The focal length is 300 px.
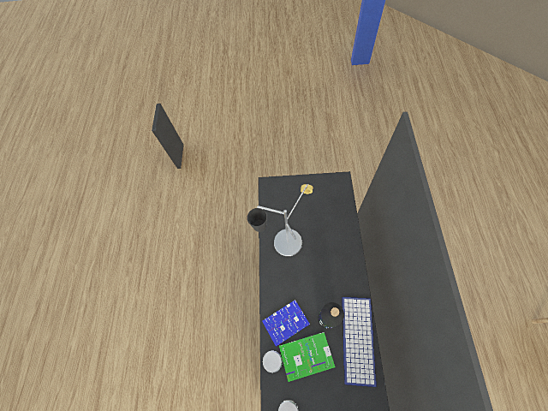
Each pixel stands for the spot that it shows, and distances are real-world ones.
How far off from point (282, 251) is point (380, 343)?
3.093 ft

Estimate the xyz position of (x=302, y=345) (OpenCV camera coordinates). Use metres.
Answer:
(0.128, 0.624, 1.340)

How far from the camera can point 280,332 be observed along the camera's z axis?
4.484 ft

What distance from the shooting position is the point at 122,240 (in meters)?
2.534

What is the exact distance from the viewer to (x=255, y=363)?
207.1 centimetres

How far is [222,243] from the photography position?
96.77 inches

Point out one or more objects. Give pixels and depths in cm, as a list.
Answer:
- bottle (330, 315): 113.5 cm
- book (306, 356): 132.0 cm
- can (272, 361): 130.4 cm
- cup (258, 219): 126.6 cm

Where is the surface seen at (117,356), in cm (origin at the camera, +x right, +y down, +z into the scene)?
(-111.9, 108.2, 215.2)

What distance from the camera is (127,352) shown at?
216.0 cm

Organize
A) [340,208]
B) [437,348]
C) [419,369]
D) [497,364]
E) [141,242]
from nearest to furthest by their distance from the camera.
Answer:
1. [437,348]
2. [419,369]
3. [340,208]
4. [497,364]
5. [141,242]

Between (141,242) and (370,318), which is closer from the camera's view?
(370,318)

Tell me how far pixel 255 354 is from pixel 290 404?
91.2 cm

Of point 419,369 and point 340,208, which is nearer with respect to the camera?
point 419,369

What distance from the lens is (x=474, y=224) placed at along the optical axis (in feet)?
7.795

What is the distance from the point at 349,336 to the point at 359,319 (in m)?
0.087

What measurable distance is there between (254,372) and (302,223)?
1169mm

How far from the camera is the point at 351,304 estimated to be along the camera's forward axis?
139.7 centimetres

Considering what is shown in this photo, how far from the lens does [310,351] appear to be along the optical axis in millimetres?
1328
